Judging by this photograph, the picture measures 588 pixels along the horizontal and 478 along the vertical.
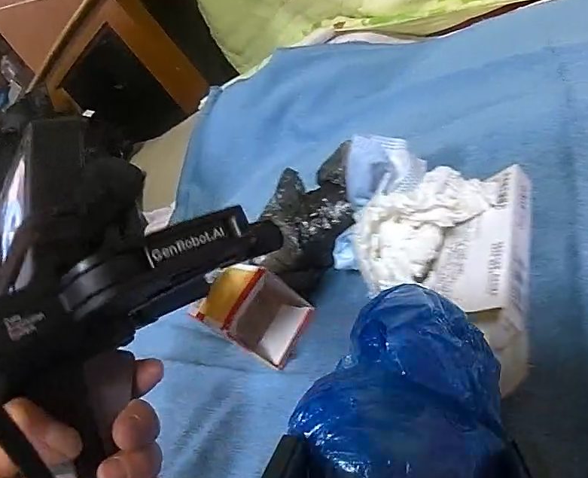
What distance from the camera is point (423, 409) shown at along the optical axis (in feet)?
0.349

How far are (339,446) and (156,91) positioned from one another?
3.475 ft

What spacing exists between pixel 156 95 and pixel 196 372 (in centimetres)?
85.5

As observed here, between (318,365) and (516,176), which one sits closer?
(516,176)

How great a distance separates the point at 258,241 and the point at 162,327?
0.242m

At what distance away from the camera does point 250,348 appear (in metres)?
0.286

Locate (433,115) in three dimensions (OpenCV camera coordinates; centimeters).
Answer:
(11.5, -11.0, 38.0)

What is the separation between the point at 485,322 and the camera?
155 mm

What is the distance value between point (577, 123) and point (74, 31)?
3.497 feet

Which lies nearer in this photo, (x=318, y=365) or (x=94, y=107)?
(x=318, y=365)

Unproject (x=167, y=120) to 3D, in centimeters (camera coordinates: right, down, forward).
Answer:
(-31.1, -28.9, 106.4)

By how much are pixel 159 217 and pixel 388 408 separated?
2.325 feet

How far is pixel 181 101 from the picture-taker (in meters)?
1.028

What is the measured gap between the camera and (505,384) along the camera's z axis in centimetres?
14.4

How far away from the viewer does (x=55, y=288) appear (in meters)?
0.162

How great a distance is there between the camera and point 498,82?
0.349 metres

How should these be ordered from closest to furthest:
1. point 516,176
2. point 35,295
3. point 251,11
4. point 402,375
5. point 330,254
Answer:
point 402,375 < point 35,295 < point 516,176 < point 330,254 < point 251,11

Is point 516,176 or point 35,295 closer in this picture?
point 35,295

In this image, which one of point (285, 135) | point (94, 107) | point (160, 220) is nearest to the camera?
point (285, 135)

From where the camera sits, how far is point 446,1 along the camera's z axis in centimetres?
62.8

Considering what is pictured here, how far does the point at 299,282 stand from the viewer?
0.310 meters

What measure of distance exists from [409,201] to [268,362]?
144mm

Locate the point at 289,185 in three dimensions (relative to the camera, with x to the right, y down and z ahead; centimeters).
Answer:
(-0.4, -3.8, 33.0)
